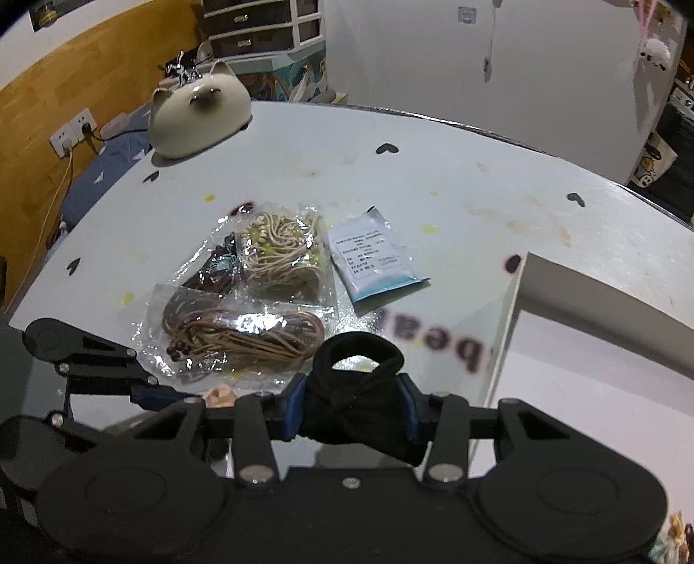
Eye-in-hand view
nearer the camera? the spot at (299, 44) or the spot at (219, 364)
Closer: the spot at (219, 364)

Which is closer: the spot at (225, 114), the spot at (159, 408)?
The nearer one is the spot at (159, 408).

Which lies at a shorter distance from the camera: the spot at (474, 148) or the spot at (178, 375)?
The spot at (178, 375), it seems.

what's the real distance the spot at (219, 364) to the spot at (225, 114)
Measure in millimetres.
Roughly 387 millimetres in a straight line.

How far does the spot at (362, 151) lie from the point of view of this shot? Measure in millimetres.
Close to 383 millimetres.

